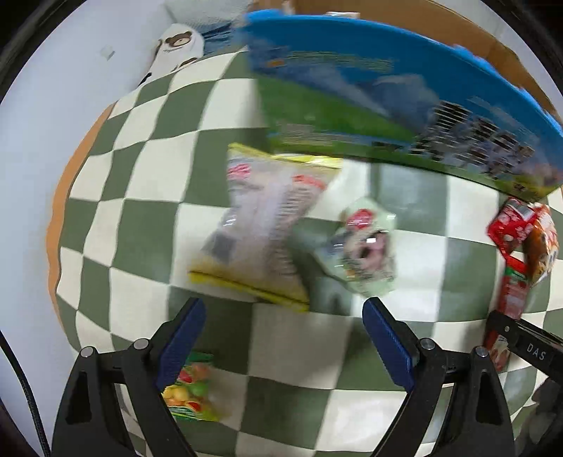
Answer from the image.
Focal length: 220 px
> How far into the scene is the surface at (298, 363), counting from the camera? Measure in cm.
The depth is 14.5 centimeters.
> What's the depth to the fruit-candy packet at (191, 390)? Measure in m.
I'd estimate 0.144 meters.
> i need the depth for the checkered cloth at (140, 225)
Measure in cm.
That's 18.1 centimeters.
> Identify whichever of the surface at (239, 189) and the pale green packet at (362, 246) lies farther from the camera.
That would be the surface at (239, 189).
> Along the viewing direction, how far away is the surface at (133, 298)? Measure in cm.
The surface at (133, 298) sits about 17.4 centimeters away.
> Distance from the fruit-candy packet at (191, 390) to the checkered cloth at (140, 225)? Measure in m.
Around 0.165 meters.
